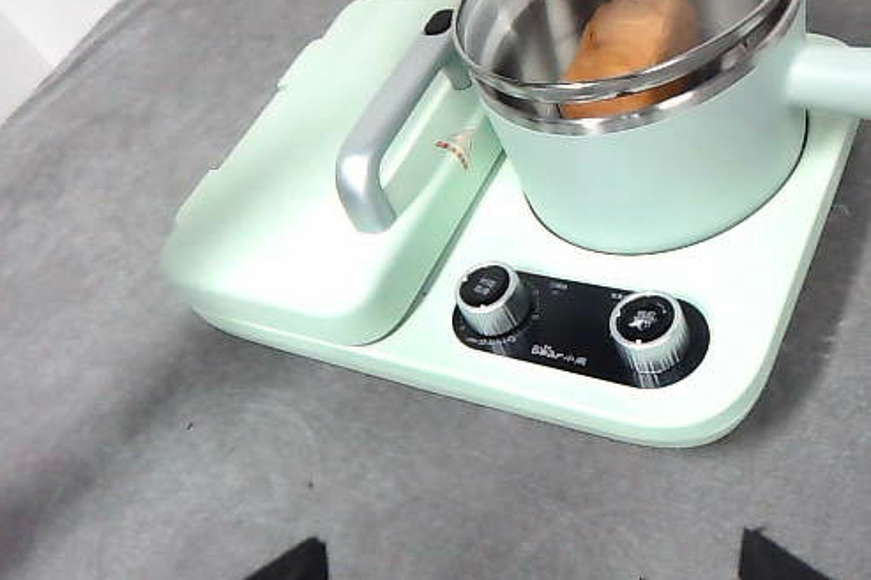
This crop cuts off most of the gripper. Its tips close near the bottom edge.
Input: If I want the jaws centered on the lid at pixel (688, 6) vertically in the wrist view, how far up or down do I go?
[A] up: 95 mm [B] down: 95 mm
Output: A
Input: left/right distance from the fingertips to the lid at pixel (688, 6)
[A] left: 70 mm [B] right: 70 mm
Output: B
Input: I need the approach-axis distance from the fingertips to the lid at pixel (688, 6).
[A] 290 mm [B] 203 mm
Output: A
